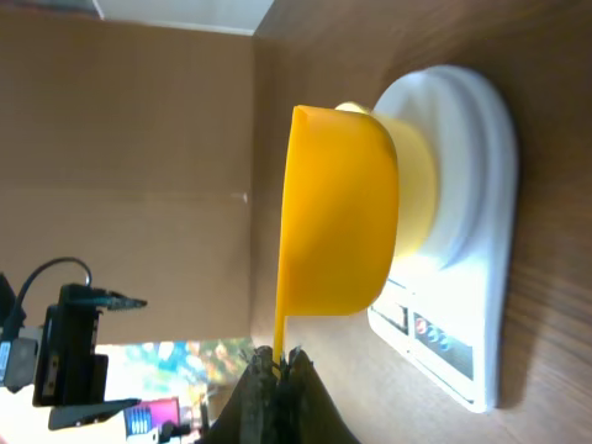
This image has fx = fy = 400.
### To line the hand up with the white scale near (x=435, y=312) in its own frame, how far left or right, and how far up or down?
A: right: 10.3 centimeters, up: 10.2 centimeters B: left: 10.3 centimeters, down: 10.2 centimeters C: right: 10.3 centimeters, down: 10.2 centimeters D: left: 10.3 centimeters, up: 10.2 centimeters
C

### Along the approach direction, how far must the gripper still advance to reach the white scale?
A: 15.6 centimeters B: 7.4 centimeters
A

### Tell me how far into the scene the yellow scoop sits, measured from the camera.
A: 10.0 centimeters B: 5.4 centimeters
A

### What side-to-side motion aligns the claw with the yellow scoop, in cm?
right: 1.4 centimeters

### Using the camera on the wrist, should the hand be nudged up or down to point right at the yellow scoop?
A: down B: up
B

